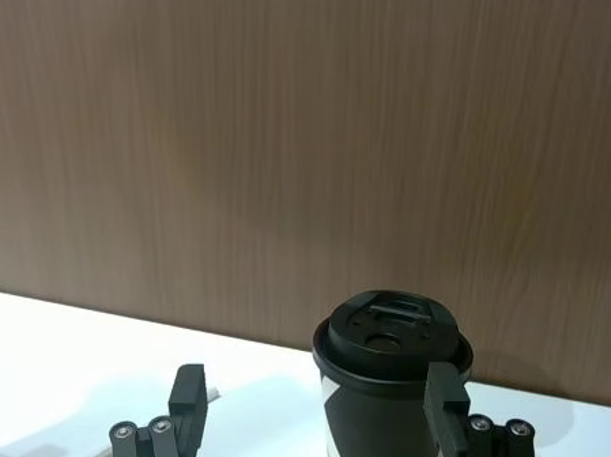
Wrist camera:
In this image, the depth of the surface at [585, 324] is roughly 0.40m.
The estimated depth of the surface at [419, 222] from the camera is 0.41m.
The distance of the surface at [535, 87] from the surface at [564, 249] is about 0.12m.
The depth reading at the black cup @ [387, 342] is 0.29m.
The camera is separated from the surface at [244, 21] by 0.40m.
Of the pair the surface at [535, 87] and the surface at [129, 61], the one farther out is the surface at [129, 61].
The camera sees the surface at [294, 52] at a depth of 0.40m.
